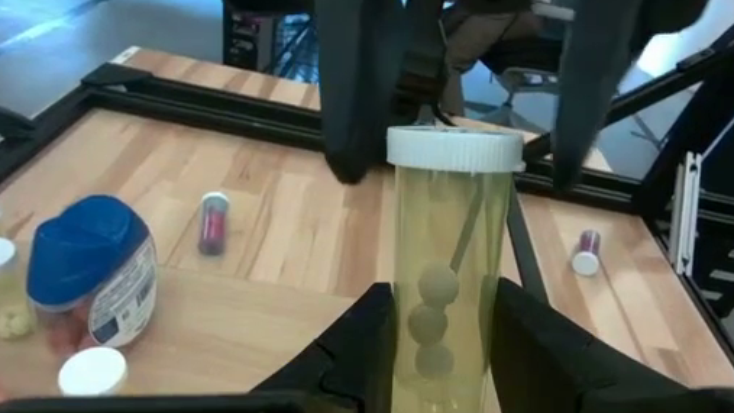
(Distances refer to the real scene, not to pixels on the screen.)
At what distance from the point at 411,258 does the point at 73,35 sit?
309.4 centimetres

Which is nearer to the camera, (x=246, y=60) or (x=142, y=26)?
(x=246, y=60)

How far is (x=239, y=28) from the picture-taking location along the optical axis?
240.4cm

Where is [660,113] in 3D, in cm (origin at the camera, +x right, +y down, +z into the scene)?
(210.0, -66.3, 324.2)

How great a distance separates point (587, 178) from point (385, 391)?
2.143 feet

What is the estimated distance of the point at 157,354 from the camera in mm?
295

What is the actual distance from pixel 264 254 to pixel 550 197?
1.293ft

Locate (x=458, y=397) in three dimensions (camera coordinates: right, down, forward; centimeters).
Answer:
(1.9, 4.0, 9.7)

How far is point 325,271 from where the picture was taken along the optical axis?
0.439 metres

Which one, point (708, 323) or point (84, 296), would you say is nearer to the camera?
point (84, 296)

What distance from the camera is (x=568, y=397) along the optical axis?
6.0cm

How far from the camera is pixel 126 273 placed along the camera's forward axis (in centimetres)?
26.2

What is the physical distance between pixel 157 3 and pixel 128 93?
3021 mm

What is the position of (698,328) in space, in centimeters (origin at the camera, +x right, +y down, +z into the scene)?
(35.4, 13.0, 47.4)

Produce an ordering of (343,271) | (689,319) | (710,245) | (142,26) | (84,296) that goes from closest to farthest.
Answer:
1. (84,296)
2. (343,271)
3. (689,319)
4. (710,245)
5. (142,26)

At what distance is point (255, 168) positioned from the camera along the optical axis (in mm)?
547

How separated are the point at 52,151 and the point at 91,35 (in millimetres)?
2582

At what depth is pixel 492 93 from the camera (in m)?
2.614

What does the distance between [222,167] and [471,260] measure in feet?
1.591

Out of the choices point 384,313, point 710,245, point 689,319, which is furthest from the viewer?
point 710,245

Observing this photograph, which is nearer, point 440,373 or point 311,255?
point 440,373

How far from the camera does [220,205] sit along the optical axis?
0.455 m

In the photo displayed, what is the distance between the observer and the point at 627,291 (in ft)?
1.641
